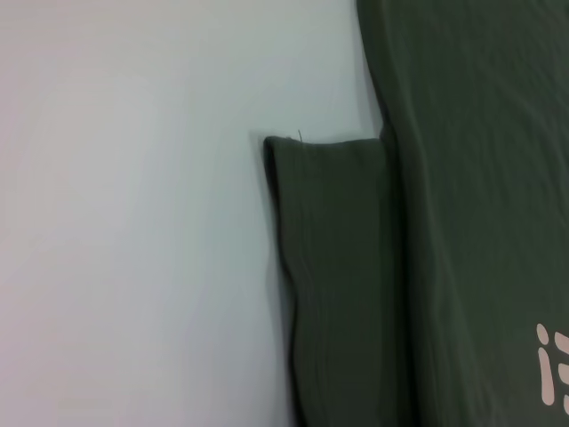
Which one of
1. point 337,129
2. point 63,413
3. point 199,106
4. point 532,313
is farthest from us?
point 532,313

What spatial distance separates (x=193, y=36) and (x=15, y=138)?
0.10 m

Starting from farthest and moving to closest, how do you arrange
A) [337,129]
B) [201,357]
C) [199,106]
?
[337,129], [199,106], [201,357]

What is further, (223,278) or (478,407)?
(478,407)

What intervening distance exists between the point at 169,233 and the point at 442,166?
19.9 centimetres

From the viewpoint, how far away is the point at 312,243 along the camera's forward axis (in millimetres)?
241

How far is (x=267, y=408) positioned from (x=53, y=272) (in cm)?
8.9

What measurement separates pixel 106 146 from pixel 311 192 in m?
0.10

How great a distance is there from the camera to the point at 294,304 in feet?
0.74

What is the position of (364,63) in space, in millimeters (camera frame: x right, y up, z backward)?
(51, 92, -326)

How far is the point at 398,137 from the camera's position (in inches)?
11.84

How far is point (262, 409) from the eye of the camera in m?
0.20

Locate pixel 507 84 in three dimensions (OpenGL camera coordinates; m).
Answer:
(0.187, 0.108, -0.447)

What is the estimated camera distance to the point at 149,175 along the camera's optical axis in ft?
0.66

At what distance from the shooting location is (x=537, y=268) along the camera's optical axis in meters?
0.37

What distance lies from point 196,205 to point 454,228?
173mm

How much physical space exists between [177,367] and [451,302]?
0.476ft

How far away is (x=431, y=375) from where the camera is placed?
238 millimetres

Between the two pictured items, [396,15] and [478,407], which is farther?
[396,15]

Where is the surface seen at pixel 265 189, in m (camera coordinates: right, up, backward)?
(-0.006, 0.012, -0.237)

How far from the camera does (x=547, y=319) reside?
1.152 feet

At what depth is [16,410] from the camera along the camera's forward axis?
14.9 cm
